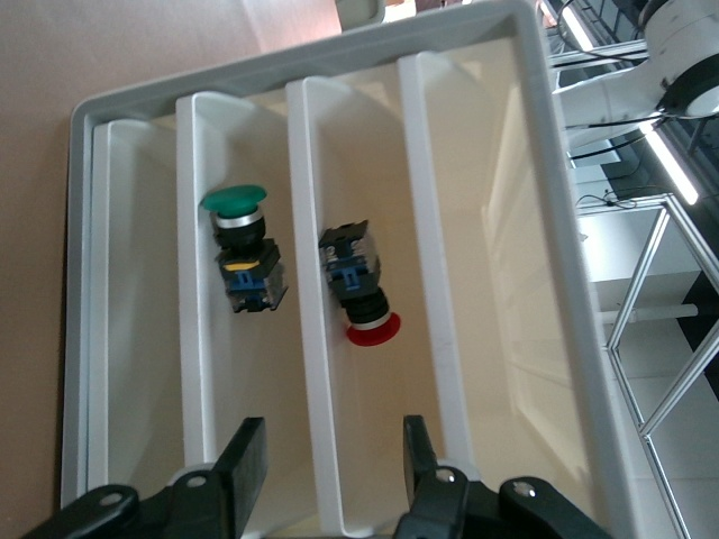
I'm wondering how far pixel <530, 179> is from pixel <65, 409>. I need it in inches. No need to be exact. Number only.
11
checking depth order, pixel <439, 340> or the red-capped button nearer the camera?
pixel <439, 340>
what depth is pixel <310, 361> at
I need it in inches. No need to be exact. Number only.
9
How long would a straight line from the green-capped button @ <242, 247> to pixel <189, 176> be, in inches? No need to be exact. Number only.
2
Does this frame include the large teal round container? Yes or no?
No
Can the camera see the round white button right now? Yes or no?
No
